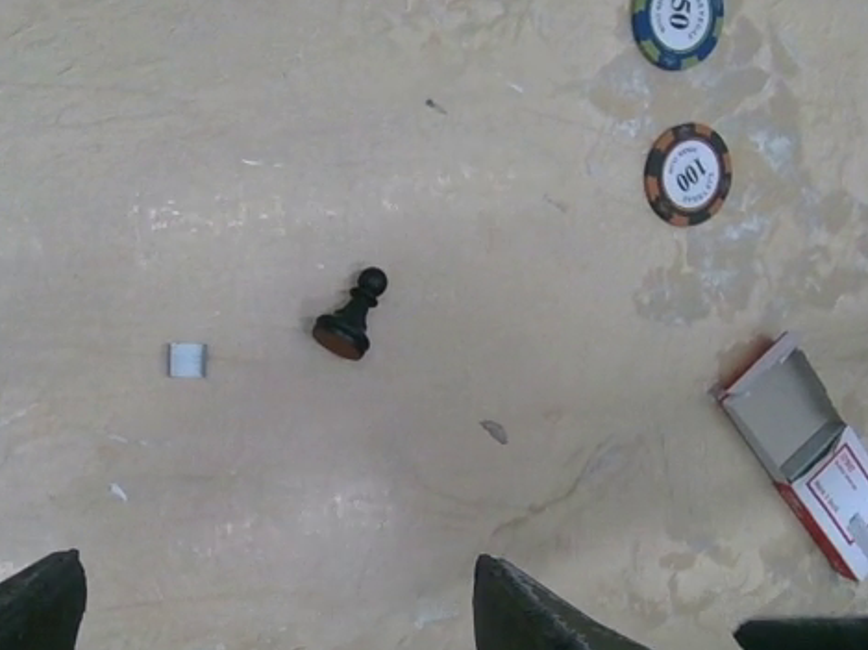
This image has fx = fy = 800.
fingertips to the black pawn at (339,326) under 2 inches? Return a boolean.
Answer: False
